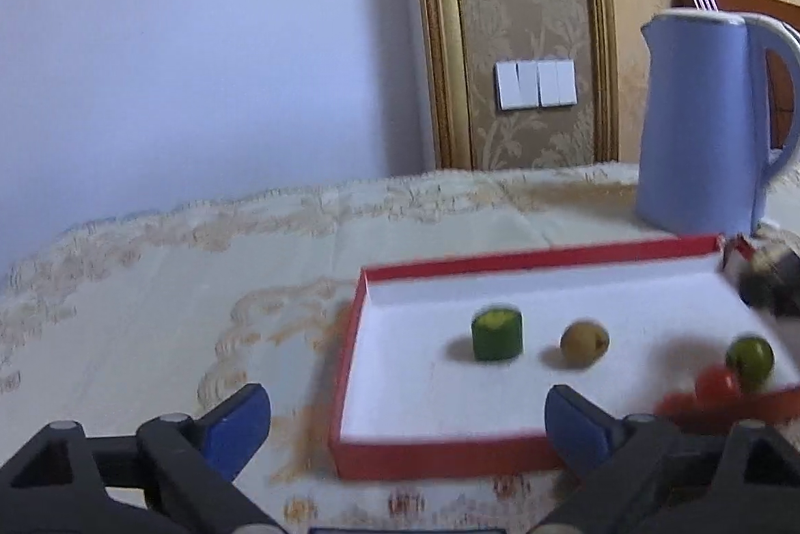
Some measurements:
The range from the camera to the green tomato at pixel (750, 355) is 0.249 meters.
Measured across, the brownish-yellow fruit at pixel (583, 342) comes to 0.031 meters.
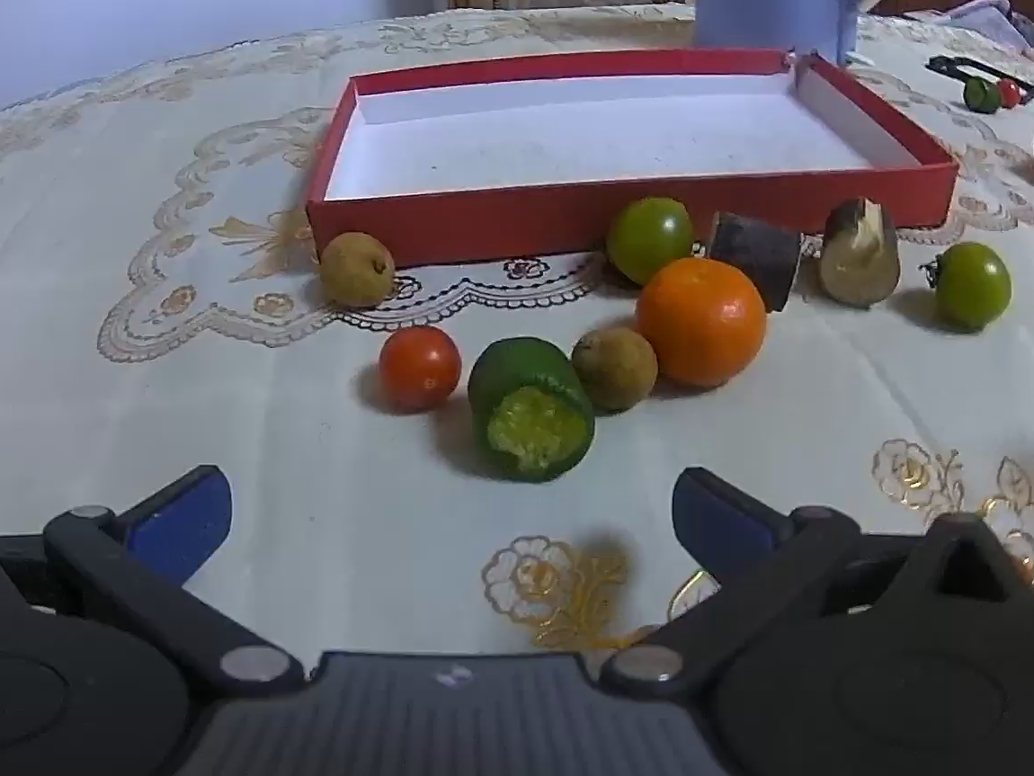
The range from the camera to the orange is 0.197 meters.
